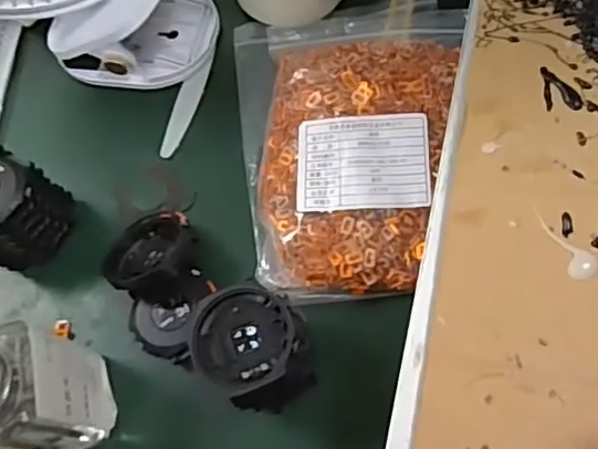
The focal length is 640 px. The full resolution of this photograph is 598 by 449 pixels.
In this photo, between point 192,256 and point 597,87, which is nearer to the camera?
point 597,87

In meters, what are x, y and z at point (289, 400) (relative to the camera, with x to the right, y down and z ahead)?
(-0.003, 0.095, 0.362)

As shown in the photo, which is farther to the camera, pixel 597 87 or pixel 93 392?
pixel 93 392

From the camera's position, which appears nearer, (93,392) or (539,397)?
(539,397)

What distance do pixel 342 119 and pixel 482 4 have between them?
0.142m

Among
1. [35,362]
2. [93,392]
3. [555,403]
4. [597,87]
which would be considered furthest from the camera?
[93,392]

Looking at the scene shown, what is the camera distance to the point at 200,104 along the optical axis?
1.481ft

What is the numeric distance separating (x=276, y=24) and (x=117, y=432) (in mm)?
277

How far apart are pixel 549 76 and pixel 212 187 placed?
9.56 inches

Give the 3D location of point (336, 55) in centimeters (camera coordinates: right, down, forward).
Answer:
(2.5, -11.0, 41.4)

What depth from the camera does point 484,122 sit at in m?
0.239

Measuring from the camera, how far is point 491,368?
20.8 centimetres

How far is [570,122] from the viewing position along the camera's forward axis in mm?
233

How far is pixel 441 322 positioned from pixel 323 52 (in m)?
0.254

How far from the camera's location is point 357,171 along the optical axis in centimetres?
38.0

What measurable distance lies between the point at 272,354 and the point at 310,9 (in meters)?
0.247

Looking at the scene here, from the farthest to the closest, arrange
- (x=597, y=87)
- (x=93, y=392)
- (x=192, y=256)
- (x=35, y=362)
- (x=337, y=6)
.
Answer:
(x=337, y=6)
(x=192, y=256)
(x=93, y=392)
(x=35, y=362)
(x=597, y=87)

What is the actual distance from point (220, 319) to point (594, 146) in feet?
0.629

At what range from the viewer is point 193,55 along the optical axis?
0.465m

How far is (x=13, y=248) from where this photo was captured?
39.8cm

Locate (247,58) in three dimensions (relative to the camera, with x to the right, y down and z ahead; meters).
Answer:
(-0.034, -0.117, 0.459)

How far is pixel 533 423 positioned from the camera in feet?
0.656

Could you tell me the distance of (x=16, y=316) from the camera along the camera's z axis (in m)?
0.408
